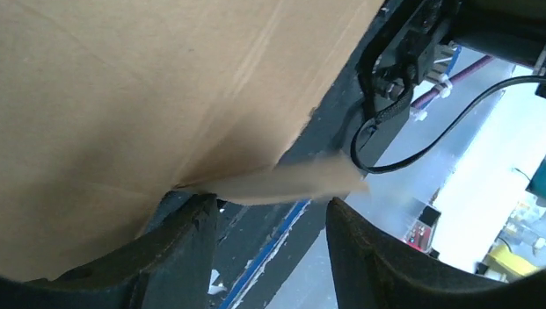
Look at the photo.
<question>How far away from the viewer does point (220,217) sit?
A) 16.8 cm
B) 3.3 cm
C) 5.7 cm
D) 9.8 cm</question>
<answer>A</answer>
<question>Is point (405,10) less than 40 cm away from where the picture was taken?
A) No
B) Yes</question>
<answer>B</answer>
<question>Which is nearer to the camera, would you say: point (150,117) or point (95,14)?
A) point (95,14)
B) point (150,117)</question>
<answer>A</answer>
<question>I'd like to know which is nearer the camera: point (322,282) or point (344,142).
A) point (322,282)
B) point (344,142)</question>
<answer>B</answer>
